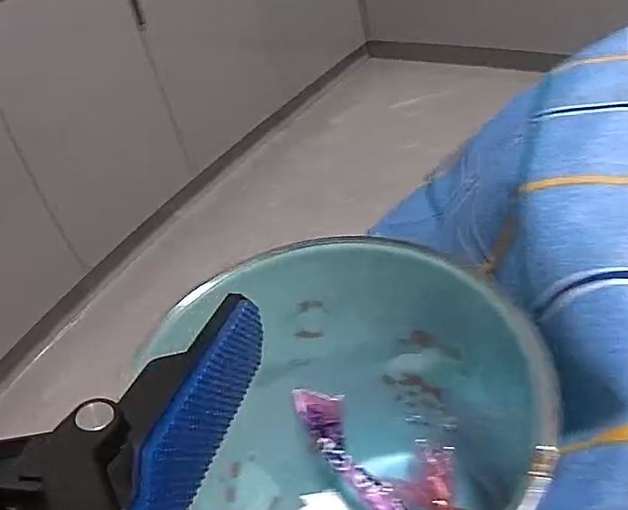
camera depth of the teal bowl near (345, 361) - 39 centimetres
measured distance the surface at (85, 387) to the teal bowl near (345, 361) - 93 centimetres
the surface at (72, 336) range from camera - 125 centimetres
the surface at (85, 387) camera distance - 113 centimetres
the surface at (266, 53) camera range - 154 centimetres
